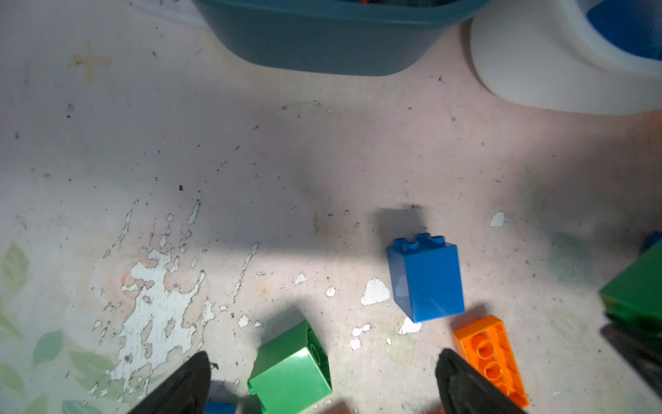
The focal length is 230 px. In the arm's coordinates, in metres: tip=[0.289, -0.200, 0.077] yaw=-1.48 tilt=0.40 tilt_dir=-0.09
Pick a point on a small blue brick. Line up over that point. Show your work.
Small blue brick: pixel (424, 262)
Going straight down, the gripper lands at: (313, 294)
Gap right in the picture ≈ 0.062 m
Gap up in the picture ≈ 0.027 m
Picture right, in the arm's axes = (cos(yaw), sin(yaw)) = (cos(-1.48), sin(-1.48)) = (0.091, -0.996)
Picture up, in the arm's axes = (-sin(yaw), cos(yaw)) = (0.996, 0.091)
Move = gap right * picture right + gap up * picture up = 0.062 * (0.091, -0.996) + 0.027 * (0.996, 0.091) = (0.033, -0.059) m
Target = tip + move = (0.289, -0.200) + (0.033, -0.059) = (0.322, -0.259) m
Length of the move = sqrt(0.033^2 + (-0.059)^2) = 0.068 m
Lined up already (within 0.02 m)? 0.068 >= 0.02, so no
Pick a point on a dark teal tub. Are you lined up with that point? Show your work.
Dark teal tub: pixel (327, 36)
Going straight down, the gripper lands at: (313, 294)
Gap right in the picture ≈ 0.005 m
Gap up in the picture ≈ 0.126 m
Picture right, in the arm's axes = (cos(yaw), sin(yaw)) = (cos(-1.48), sin(-1.48)) = (0.091, -0.996)
Picture up, in the arm's axes = (-sin(yaw), cos(yaw)) = (0.996, 0.091)
Move = gap right * picture right + gap up * picture up = 0.005 * (0.091, -0.996) + 0.126 * (0.996, 0.091) = (0.126, 0.006) m
Target = tip + move = (0.289, -0.200) + (0.126, 0.006) = (0.415, -0.194) m
Length of the move = sqrt(0.126^2 + 0.006^2) = 0.126 m
Lined up (within 0.02 m)? 0.126 >= 0.02, so no
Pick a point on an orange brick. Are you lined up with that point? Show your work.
Orange brick: pixel (481, 339)
Going straight down, the gripper lands at: (313, 294)
Gap right in the picture ≈ 0.115 m
Gap up in the picture ≈ -0.031 m
Picture right, in the arm's axes = (cos(yaw), sin(yaw)) = (cos(-1.48), sin(-1.48)) = (0.091, -0.996)
Picture up, in the arm's axes = (-sin(yaw), cos(yaw)) = (0.996, 0.091)
Move = gap right * picture right + gap up * picture up = 0.115 * (0.091, -0.996) + (-0.031) * (0.996, 0.091) = (-0.020, -0.117) m
Target = tip + move = (0.289, -0.200) + (-0.020, -0.117) = (0.269, -0.317) m
Length of the move = sqrt((-0.020)^2 + (-0.117)^2) = 0.119 m
Lined up (within 0.02 m)? 0.119 >= 0.02, so no
